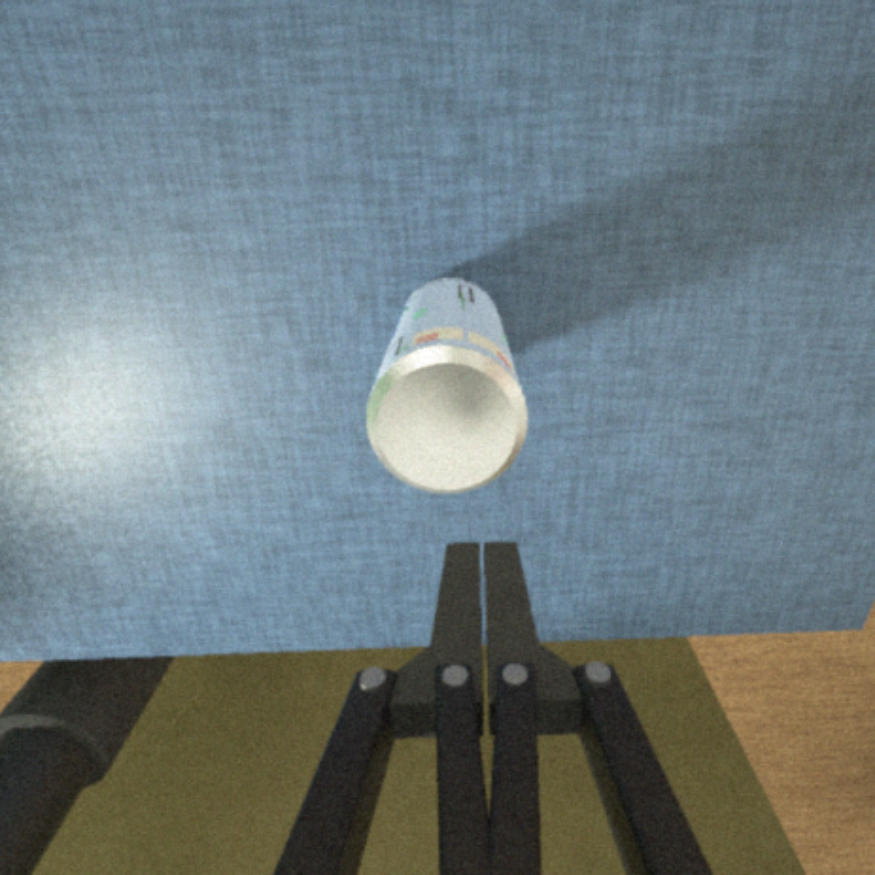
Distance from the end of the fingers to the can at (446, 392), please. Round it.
0.06 m

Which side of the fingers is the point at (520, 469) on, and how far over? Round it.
right 0.03 m

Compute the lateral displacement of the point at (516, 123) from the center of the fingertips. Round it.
right 0.02 m

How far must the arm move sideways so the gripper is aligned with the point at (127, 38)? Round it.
left 0.15 m

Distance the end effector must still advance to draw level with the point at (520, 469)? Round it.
0.18 m

